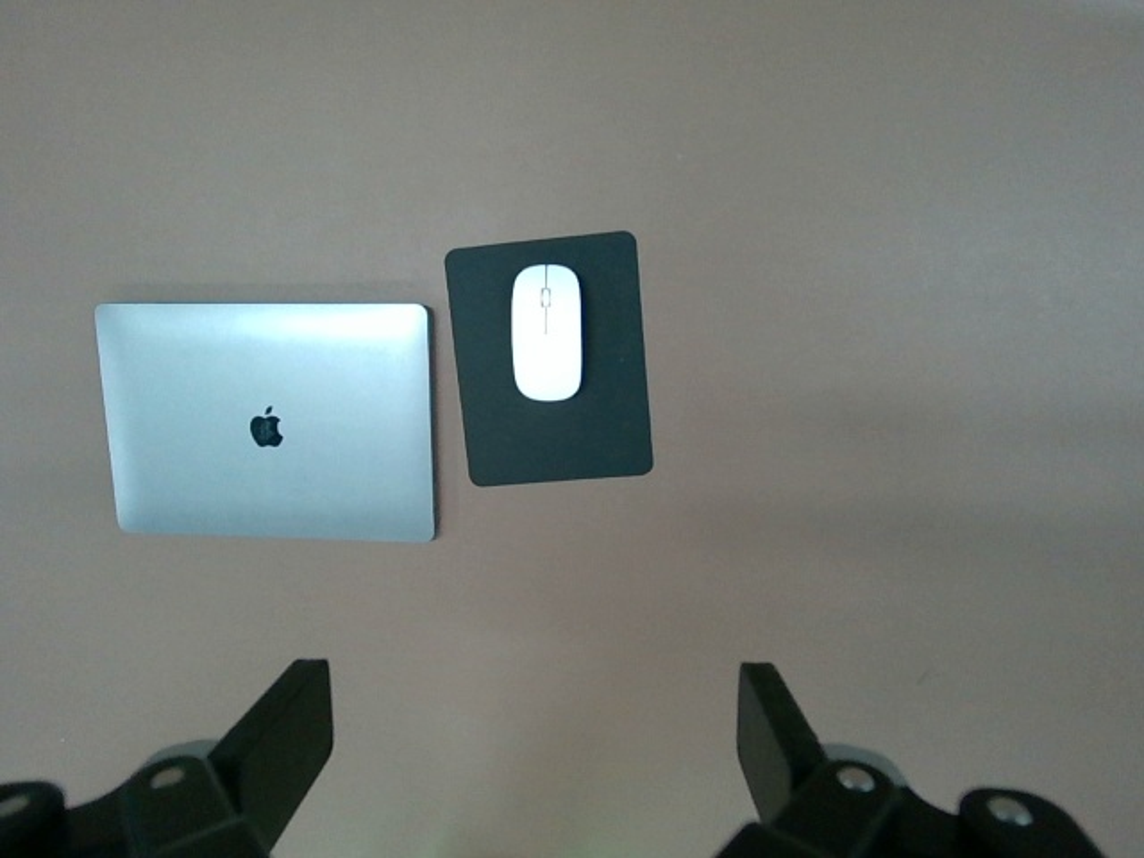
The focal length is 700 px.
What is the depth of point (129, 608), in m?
0.67
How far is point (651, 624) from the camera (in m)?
0.64
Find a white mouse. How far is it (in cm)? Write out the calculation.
Pixel: (546, 290)
Edge pixels: (546, 265), (546, 401)
Span in the image = 401 - 265 = 136 px
Physical span: about 11.3 cm
Distance = focal length * physical span / span in the image = 700 * 11.3 / 136 = 58.2 cm
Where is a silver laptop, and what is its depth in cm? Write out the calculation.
Pixel: (263, 419)
Edge pixels: (265, 304), (265, 535)
Span in the image = 535 - 304 = 231 px
Physical span: about 21.1 cm
Distance = focal length * physical span / span in the image = 700 * 21.1 / 231 = 63.9 cm
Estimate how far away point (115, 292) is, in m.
0.62
